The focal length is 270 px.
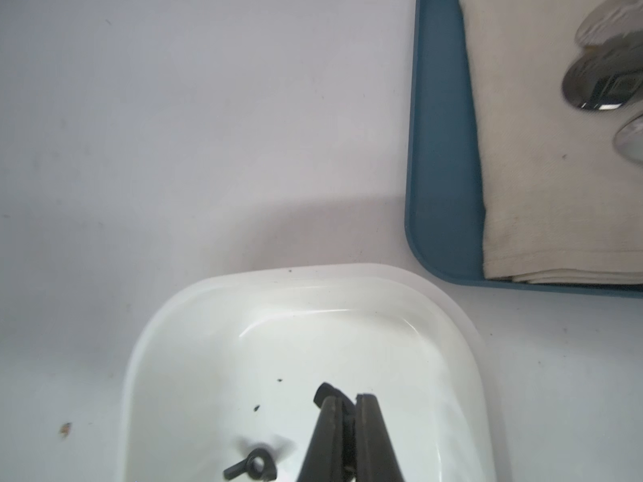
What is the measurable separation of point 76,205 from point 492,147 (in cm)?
30.3

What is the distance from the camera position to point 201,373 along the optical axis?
0.156 metres

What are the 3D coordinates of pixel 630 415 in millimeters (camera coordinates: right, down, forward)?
(158, 83, 137)

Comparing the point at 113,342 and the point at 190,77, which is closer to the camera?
the point at 113,342

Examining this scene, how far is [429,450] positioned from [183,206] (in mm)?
215

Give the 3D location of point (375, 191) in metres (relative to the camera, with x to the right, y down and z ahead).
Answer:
(0.036, -0.031, 0.181)

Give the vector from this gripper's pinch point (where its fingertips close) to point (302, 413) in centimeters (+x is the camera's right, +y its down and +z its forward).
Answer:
(-1.6, 4.3, 6.7)

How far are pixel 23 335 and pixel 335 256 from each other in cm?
24.3

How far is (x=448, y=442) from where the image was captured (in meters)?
0.145

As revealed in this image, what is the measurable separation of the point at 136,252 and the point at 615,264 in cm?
29.0

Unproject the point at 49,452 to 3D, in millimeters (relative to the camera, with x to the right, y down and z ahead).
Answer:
(-188, 135, 181)

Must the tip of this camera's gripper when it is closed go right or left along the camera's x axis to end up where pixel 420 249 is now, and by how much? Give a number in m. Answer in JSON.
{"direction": "right", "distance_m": 0.056}

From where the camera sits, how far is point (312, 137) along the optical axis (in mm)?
196

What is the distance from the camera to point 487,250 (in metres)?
0.153

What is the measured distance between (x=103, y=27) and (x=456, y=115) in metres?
0.318

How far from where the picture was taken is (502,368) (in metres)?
0.149

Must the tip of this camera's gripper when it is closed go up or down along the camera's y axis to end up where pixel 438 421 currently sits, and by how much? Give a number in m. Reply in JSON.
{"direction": "down", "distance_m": 0.040}

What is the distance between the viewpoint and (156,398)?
0.132m

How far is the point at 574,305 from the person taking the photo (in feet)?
0.491

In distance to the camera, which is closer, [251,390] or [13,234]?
[251,390]

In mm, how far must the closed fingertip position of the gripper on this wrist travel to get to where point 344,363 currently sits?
70

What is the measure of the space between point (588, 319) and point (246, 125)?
0.800ft

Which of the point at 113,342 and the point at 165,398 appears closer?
the point at 165,398

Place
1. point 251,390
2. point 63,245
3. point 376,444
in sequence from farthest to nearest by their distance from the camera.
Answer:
point 63,245, point 251,390, point 376,444

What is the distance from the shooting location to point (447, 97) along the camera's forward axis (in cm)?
17.9

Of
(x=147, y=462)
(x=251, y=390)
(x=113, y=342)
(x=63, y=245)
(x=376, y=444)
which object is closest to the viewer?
(x=376, y=444)

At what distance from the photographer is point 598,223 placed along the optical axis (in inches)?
5.36
